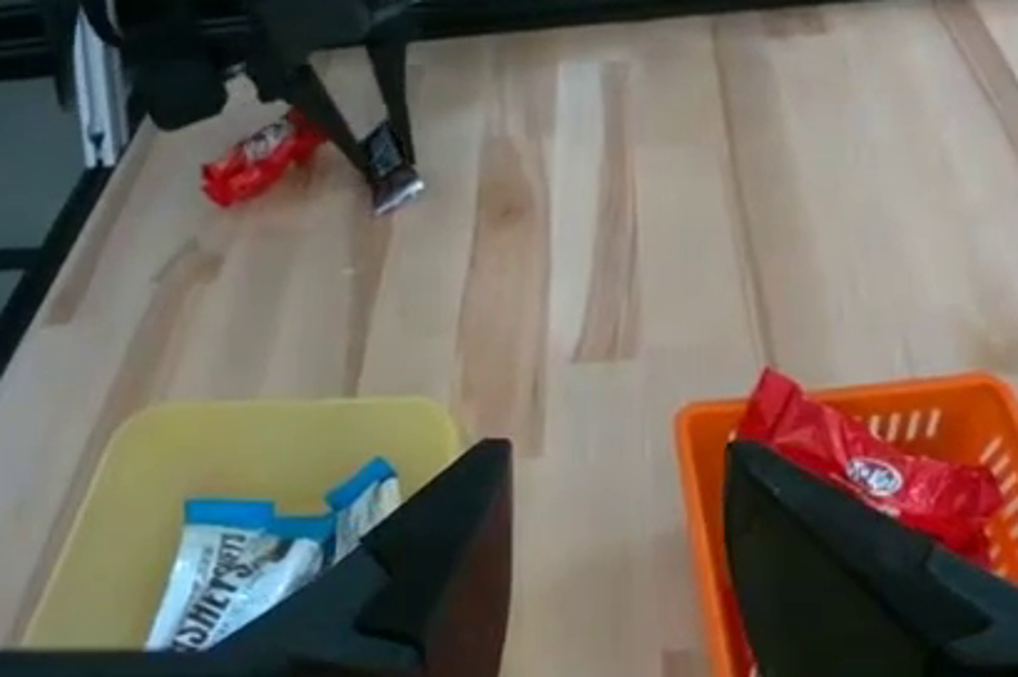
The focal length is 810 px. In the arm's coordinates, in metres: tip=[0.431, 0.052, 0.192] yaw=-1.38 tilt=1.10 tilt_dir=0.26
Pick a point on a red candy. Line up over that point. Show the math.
Red candy: pixel (257, 160)
Going straight down, the gripper lands: below the image
Error right in the image ~ -0.203 m
Error up in the image ~ 0.319 m
Image right, in the arm's axes = (cos(yaw), sin(yaw)) = (cos(-1.38), sin(-1.38)) = (0.190, -0.982)
Image up, in the arm's axes = (-sin(yaw), cos(yaw)) = (0.982, 0.190)
Move = error right * image right + error up * image up = -0.203 * (0.190, -0.982) + 0.319 * (0.982, 0.190) = (0.275, 0.260) m
New position = tip + move = (0.431, 0.052) + (0.275, 0.260) = (0.706, 0.312) m
Distance to move = sqrt(0.275**2 + 0.260**2) = 0.378 m
Lined up before moving (within 0.02 m)? 0.378 >= 0.02, so no
